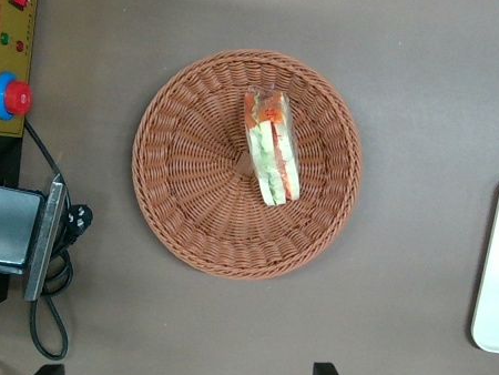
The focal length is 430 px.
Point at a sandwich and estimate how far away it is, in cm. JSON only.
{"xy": [271, 147], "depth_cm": 48.4}
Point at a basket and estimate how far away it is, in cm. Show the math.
Position in the image: (191, 170)
Edges: (132, 164), (362, 164)
Apparent size = 362 - 132 = 230 px
Physical size ≈ 29.1 cm
Distance from the camera = focal length · physical size / apparent size = 430 · 29.1 / 230 = 54.4 cm
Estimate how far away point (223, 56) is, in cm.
53.2
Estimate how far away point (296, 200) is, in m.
0.59
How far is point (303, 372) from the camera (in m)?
0.63
